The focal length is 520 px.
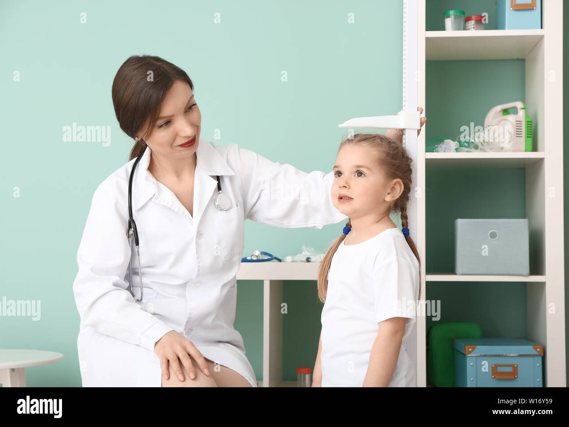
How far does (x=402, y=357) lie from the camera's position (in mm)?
1019

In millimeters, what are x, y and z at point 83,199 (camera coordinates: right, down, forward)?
(-946, -66, 2465)

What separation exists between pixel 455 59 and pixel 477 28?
0.75 feet

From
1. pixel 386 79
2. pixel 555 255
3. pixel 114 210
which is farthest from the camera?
pixel 386 79

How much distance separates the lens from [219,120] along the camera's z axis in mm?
2420

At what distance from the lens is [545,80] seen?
199 centimetres

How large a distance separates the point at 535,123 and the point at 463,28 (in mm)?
482

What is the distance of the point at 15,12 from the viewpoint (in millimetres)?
2518

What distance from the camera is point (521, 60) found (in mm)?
2306

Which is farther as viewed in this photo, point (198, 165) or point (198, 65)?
point (198, 65)

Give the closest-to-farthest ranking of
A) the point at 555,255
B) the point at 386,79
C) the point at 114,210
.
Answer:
1. the point at 114,210
2. the point at 555,255
3. the point at 386,79

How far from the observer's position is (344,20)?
2.38 metres

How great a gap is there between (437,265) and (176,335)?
154 centimetres

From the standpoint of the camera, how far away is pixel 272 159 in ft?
7.85

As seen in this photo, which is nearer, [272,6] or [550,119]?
[550,119]

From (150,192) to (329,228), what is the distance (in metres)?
1.23

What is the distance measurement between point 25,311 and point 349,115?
1.76 metres

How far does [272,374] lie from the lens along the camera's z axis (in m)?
2.05

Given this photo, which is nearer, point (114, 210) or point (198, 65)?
point (114, 210)

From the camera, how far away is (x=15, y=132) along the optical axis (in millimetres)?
2497

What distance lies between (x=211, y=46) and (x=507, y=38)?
1.28 m

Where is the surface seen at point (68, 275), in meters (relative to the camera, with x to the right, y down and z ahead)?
(-1.02, 0.29, 2.46)

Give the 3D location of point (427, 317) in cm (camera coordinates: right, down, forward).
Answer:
(63, 45, 228)
